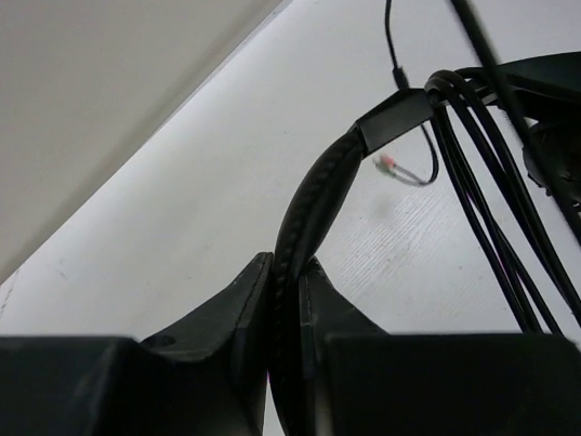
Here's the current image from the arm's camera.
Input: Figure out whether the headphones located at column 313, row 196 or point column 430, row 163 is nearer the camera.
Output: The headphones located at column 313, row 196 is closer to the camera.
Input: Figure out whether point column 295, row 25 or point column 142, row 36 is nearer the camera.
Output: Point column 142, row 36 is closer to the camera.
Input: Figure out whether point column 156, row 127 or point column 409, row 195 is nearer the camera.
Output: Point column 409, row 195 is closer to the camera.
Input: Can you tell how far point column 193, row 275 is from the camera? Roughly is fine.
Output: 56 cm from the camera.
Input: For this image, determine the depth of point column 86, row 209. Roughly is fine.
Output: Around 64 cm.
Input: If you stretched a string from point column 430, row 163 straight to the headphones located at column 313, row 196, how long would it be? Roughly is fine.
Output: Straight line: 45 cm.
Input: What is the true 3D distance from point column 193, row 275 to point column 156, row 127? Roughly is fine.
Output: Best guess: 25 cm.
